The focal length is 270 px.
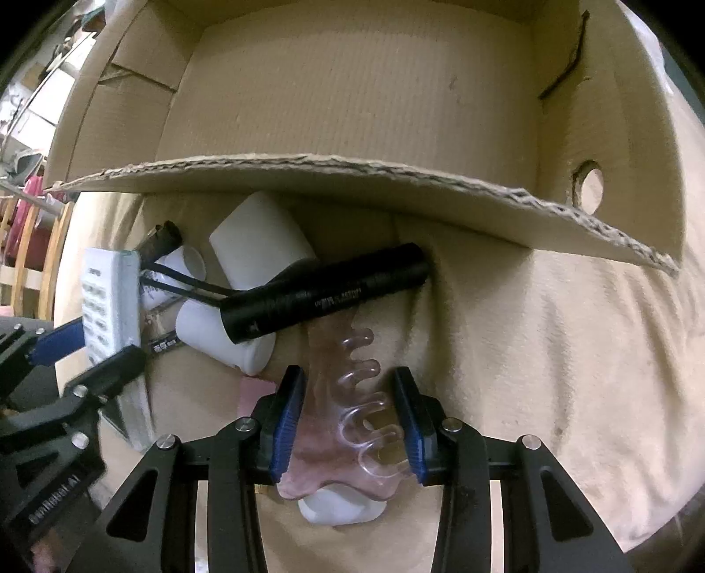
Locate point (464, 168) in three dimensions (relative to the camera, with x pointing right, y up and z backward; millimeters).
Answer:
(55, 66, -110)

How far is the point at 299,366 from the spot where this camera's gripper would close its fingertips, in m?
0.029

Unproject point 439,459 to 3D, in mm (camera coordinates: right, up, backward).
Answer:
(25, -44, -65)

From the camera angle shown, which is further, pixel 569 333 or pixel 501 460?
pixel 569 333

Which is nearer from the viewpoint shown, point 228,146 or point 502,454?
point 502,454

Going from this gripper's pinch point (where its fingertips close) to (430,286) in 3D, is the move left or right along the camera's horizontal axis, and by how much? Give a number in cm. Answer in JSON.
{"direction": "right", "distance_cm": 3.2}

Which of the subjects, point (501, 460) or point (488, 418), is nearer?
point (501, 460)

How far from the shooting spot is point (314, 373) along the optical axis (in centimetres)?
11.0

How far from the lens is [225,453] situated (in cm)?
6.0

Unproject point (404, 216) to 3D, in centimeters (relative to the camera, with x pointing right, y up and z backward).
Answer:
(2.3, 3.9, -11.1)

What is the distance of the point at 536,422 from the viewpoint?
93 mm

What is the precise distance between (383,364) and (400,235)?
0.055m

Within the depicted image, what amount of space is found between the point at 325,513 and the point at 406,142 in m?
0.180

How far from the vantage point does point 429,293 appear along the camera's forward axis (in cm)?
10.8

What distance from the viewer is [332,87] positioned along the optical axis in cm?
11.3

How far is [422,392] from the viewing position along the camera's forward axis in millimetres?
106

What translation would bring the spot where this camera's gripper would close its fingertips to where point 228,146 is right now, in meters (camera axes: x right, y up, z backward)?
(-0.074, 0.132, -0.001)

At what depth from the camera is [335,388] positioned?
10.7cm

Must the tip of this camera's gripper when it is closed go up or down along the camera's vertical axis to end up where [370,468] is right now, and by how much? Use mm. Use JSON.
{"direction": "down", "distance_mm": 32}

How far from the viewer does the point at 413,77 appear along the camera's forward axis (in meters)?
0.105

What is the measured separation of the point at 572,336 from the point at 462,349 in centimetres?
5.9

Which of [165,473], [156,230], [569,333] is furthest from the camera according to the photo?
[156,230]

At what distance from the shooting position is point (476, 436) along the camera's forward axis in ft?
0.222

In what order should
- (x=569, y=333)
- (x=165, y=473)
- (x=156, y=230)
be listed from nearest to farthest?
(x=165, y=473) < (x=569, y=333) < (x=156, y=230)

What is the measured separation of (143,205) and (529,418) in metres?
0.261

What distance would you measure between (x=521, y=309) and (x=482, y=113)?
102mm

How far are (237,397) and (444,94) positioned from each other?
186 millimetres
